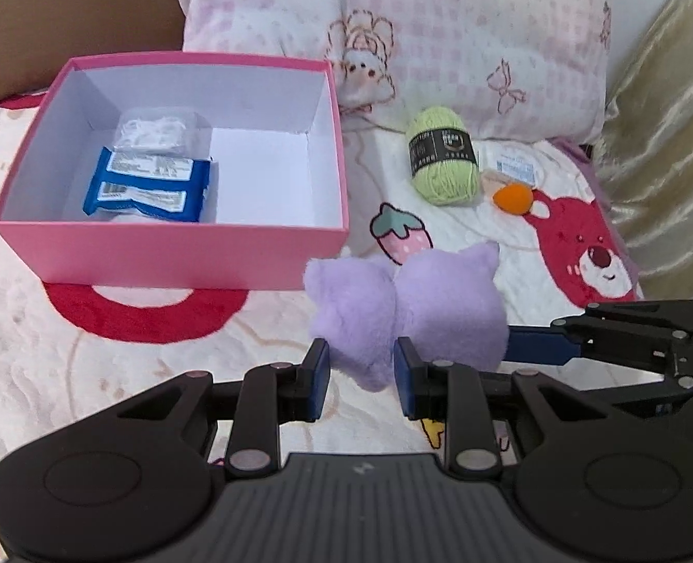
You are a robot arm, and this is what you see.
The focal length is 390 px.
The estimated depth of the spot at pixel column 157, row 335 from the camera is 301 mm.
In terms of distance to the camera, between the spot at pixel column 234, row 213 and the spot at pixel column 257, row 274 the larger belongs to the spot at pixel column 234, row 213.
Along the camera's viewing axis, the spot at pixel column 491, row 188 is 474 mm out.
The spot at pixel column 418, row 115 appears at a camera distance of 415 mm.
